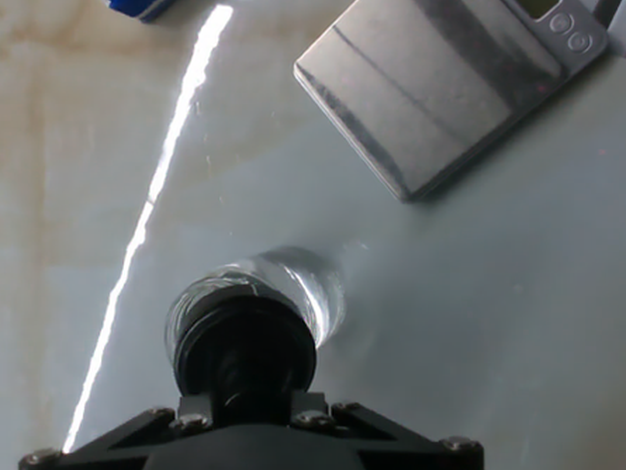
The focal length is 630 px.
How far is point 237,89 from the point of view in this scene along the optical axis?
392mm

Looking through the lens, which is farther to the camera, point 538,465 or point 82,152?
point 82,152

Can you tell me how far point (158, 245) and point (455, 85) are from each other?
21.6 cm

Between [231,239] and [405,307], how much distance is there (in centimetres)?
11.7

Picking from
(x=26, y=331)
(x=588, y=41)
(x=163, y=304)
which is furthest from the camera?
(x=26, y=331)

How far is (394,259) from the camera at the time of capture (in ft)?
1.211

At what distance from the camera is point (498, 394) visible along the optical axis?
0.358 m

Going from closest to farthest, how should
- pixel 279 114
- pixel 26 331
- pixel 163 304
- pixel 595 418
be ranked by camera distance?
1. pixel 595 418
2. pixel 279 114
3. pixel 163 304
4. pixel 26 331

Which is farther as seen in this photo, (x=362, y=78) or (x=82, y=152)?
(x=82, y=152)

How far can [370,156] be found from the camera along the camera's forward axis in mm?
352

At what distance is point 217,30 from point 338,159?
0.113 m

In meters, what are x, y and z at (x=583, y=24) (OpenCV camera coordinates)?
(0.128, -0.100, 0.315)

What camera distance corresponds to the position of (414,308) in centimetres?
36.8

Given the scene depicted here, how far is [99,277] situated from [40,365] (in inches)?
3.62

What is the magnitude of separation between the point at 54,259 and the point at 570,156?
34.8 centimetres

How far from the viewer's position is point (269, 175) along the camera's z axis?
0.390 meters

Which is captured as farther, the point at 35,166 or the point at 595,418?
the point at 35,166

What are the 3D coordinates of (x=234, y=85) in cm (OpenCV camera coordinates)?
(-4.9, -9.3, 39.2)

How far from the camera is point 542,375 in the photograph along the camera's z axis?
13.75 inches

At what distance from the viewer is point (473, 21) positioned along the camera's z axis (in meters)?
0.328

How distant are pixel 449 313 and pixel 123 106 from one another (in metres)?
0.250

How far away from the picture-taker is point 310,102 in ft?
1.234

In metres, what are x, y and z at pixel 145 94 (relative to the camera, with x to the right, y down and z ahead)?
(-0.111, -0.093, 0.414)
